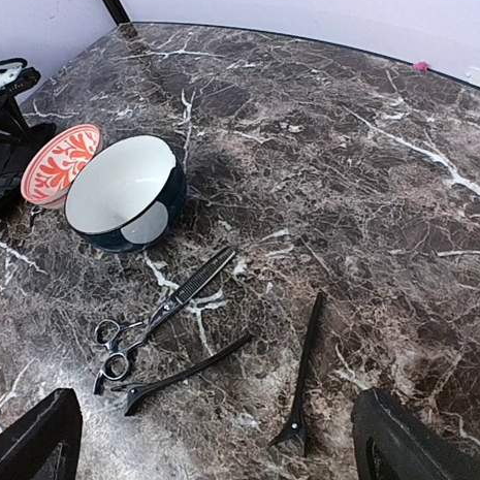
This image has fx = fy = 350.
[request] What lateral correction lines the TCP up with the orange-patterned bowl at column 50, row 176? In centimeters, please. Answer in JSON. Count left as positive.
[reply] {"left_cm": 20.6}
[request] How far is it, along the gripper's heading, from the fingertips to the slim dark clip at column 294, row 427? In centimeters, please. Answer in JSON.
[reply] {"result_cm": 6.0}
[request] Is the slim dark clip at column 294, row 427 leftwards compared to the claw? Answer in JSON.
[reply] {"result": false}
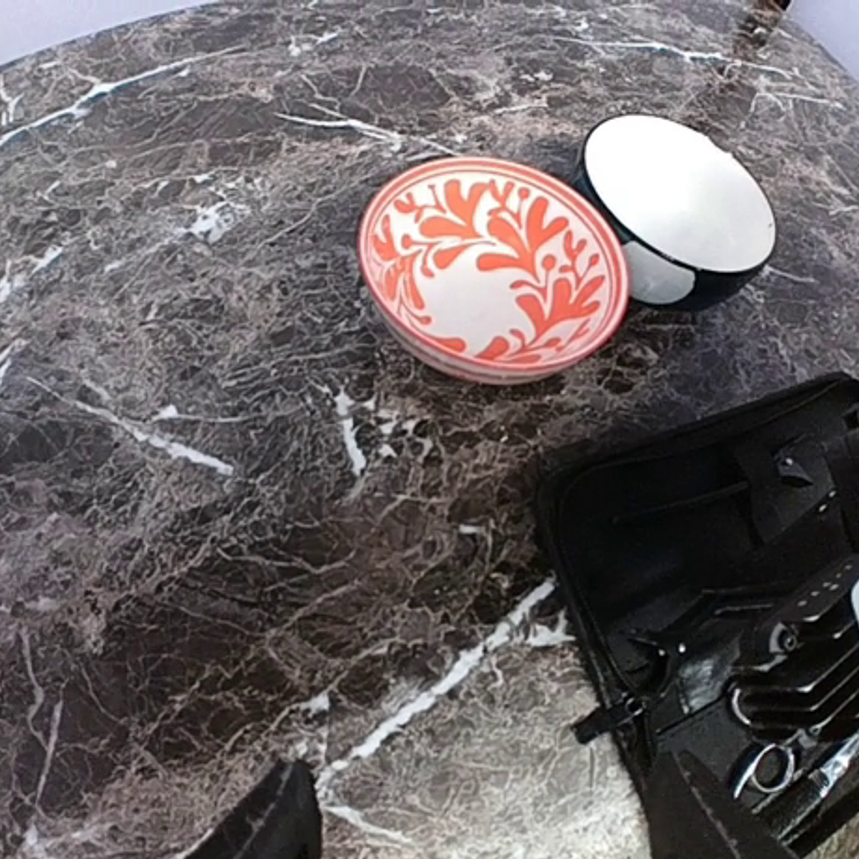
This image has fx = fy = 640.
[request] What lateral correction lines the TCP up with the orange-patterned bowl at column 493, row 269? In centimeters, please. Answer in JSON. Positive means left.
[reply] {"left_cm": -0.7}
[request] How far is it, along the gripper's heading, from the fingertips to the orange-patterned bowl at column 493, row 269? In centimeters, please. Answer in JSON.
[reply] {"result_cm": 25.0}
